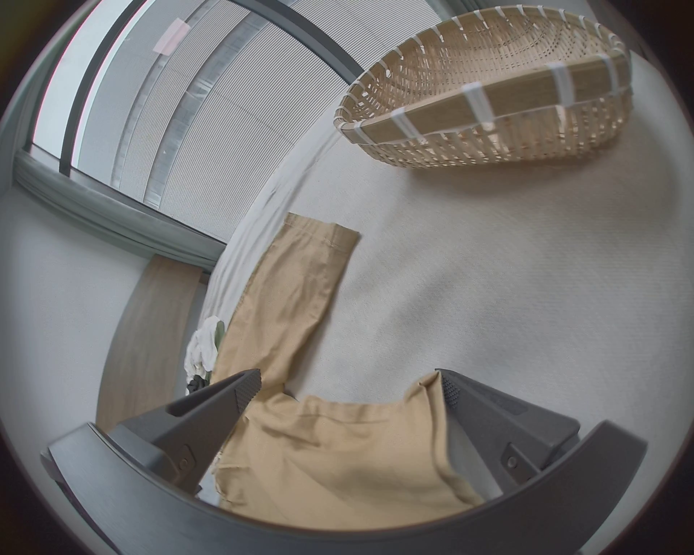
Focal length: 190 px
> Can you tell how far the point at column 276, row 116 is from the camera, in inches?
Maybe 31.5 in.
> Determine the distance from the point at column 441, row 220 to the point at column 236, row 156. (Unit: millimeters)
The distance is about 1244 mm.
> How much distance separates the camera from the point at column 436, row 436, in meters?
Approximately 0.067 m.
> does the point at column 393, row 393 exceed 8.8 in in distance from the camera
No
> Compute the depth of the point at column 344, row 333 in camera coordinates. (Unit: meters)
0.150 m.
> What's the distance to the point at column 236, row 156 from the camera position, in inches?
I'd estimate 34.8 in.
